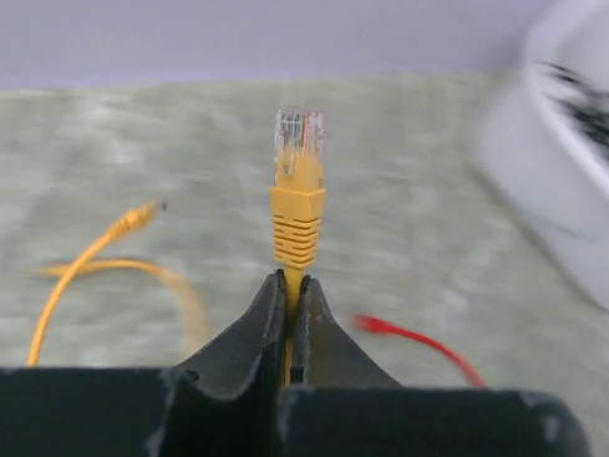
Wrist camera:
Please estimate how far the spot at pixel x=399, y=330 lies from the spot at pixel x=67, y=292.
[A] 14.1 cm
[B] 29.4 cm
B

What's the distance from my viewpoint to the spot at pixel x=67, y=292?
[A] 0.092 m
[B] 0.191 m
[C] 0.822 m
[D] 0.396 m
D

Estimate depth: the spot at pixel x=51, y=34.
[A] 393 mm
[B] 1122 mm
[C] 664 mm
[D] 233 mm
A

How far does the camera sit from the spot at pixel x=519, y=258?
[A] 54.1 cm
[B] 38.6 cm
A

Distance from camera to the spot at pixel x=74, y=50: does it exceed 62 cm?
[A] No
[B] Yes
A

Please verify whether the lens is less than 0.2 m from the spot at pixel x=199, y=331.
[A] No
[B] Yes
A

